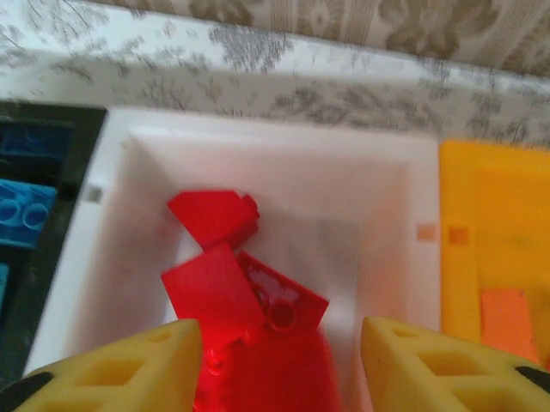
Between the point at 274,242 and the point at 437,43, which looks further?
the point at 437,43

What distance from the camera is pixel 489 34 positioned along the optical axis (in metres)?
0.206

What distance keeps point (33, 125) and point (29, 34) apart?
0.168 meters

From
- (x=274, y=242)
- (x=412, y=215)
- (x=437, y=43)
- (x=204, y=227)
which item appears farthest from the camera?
(x=437, y=43)

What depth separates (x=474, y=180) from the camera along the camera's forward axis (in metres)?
0.113

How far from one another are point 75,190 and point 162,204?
46mm

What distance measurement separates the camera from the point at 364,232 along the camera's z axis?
169 millimetres

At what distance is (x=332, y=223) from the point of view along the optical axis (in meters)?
0.184

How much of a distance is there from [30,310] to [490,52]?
0.914 feet

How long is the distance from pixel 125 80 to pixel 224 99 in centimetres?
7.0

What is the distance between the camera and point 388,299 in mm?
124

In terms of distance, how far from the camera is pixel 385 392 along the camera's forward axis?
0.076m

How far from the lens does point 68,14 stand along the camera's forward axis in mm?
245

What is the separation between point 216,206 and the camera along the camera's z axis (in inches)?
6.32

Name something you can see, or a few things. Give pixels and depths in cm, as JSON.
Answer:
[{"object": "white bin", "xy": [369, 223], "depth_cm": 16.1}, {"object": "orange-yellow bin", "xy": [498, 215], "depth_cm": 15.3}]

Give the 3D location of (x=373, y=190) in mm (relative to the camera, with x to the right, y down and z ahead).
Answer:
(41, -7, 144)

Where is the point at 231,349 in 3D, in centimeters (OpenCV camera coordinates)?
(-1.9, 5.8, 13.5)

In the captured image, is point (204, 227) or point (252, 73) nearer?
point (204, 227)
